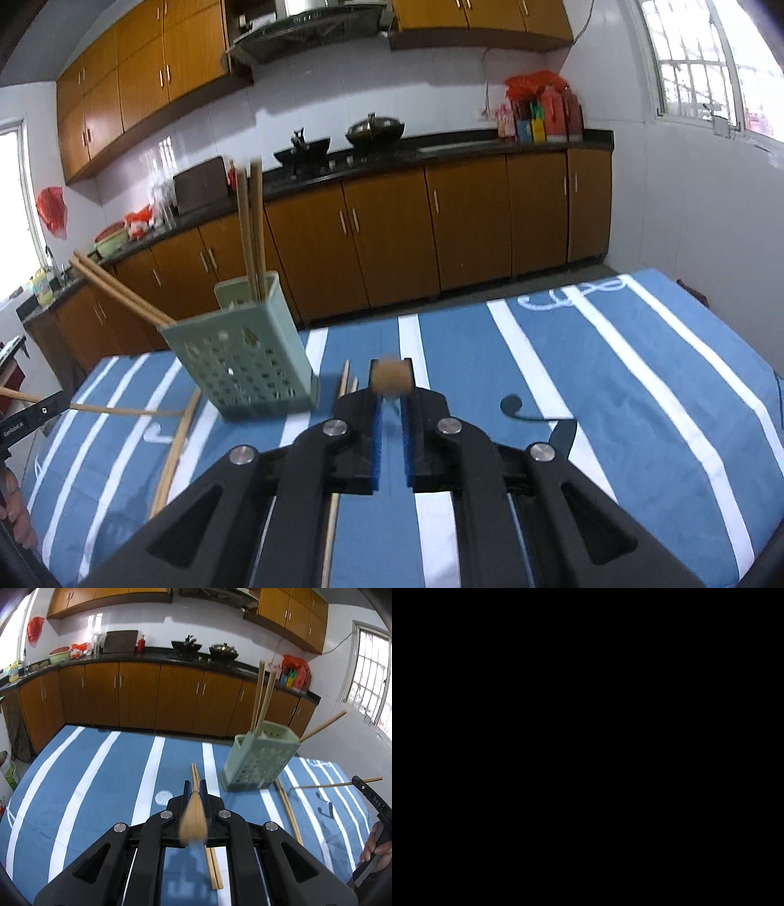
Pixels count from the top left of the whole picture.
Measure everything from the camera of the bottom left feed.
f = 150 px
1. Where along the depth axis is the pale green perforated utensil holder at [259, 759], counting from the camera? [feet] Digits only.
0.9
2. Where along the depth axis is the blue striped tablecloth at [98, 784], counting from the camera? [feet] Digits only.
0.8
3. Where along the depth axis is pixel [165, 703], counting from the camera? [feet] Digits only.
4.4
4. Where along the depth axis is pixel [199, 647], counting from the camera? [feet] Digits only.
4.1
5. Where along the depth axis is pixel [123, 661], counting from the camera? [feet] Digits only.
3.4
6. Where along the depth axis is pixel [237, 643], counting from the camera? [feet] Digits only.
4.9
